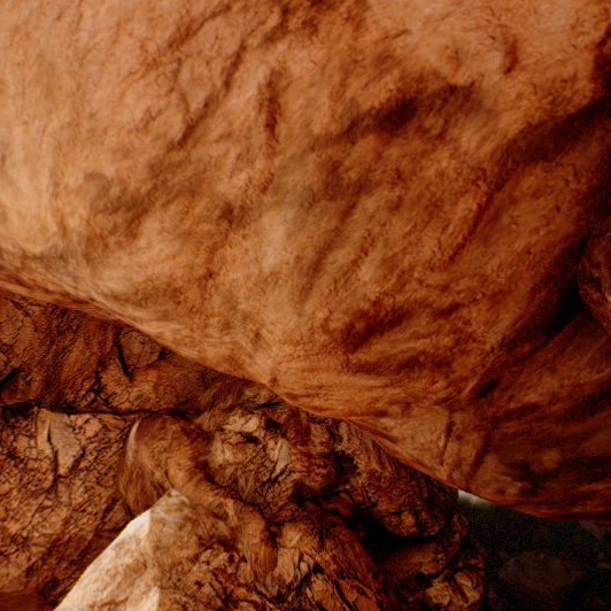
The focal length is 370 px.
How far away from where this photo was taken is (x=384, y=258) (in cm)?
499

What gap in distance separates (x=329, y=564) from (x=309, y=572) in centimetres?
71

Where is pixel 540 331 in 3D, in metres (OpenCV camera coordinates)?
(3.65, 0.41, 5.59)

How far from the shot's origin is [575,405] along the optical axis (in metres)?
6.08

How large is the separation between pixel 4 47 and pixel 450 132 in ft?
20.7

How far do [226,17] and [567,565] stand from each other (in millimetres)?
29885

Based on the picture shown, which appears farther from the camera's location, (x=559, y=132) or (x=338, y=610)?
(x=338, y=610)

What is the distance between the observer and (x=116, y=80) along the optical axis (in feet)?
17.1

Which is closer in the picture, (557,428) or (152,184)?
(152,184)

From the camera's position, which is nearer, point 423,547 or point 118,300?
point 118,300

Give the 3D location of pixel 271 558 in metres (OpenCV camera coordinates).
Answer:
(-1.01, 7.63, 10.60)

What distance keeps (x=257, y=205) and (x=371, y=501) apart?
39.0 ft

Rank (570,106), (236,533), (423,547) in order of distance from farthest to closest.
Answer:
(423,547), (236,533), (570,106)

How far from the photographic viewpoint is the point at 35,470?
14523 millimetres

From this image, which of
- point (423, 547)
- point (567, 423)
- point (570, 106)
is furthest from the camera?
point (423, 547)

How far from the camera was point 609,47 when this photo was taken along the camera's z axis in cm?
430

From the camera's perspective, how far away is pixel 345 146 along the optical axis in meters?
4.99

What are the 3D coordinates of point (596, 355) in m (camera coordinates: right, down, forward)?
(4.64, 0.80, 5.69)

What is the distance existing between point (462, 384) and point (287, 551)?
326 inches

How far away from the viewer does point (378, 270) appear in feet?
16.5

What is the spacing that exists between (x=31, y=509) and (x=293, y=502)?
10.2m

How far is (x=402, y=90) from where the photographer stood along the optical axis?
15.0ft

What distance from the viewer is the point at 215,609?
8.92m
